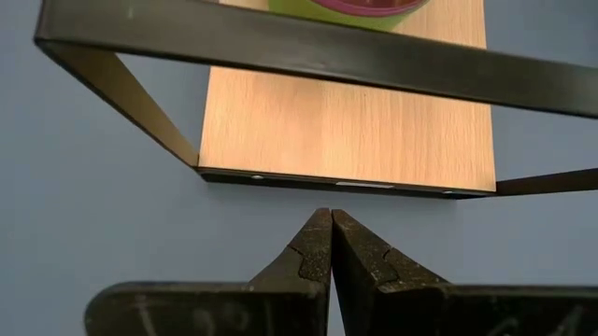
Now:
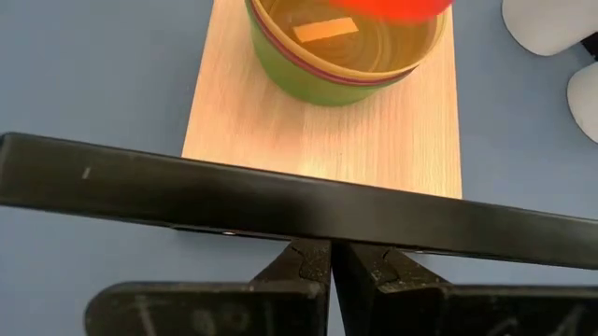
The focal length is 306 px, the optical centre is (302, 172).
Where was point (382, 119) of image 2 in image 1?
hidden
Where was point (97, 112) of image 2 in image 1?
hidden
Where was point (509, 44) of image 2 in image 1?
out of view
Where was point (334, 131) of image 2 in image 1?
hidden
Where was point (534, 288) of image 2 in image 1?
on the gripper
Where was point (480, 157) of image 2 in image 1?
hidden
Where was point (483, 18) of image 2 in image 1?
out of view
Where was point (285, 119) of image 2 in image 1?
hidden
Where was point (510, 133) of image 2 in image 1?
hidden
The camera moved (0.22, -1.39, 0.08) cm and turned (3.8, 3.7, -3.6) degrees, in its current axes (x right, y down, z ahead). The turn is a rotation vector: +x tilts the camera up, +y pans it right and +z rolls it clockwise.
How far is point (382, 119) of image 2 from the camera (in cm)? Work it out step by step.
Match in image 1: hidden, so can't triangulate
Depth by eye ≈ 23.5 cm
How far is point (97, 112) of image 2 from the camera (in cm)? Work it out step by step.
Match in image 1: hidden, so can't triangulate
Depth by eye ≈ 23.0 cm
